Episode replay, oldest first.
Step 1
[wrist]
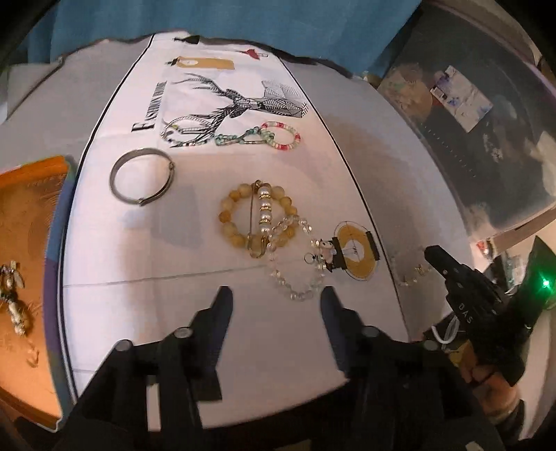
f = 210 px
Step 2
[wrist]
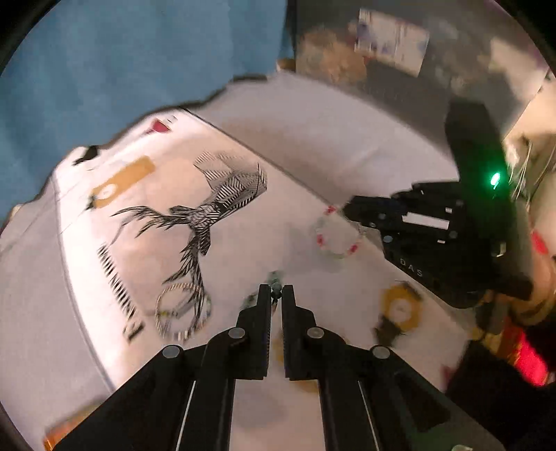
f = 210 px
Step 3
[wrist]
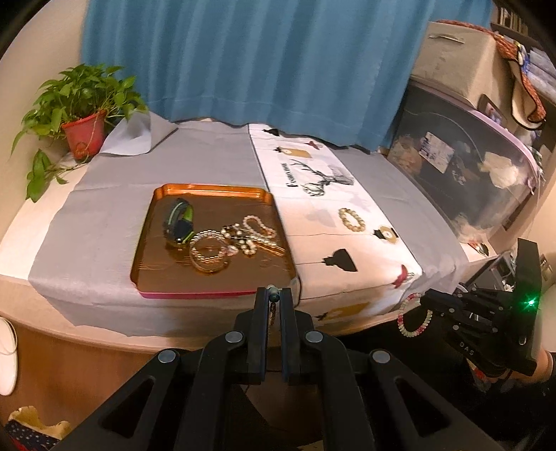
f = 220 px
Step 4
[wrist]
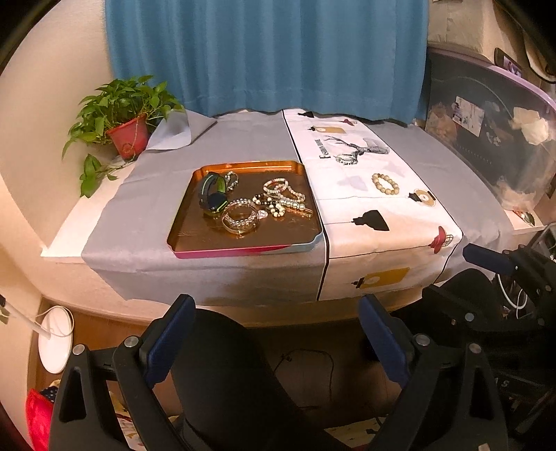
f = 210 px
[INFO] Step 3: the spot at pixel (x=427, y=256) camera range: 479 millimetres.
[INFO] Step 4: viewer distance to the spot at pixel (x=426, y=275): 416 millimetres.
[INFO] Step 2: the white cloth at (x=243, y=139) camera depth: 319 millimetres.
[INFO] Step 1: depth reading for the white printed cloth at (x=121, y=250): 134 millimetres.
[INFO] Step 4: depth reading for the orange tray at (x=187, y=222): 376 millimetres.
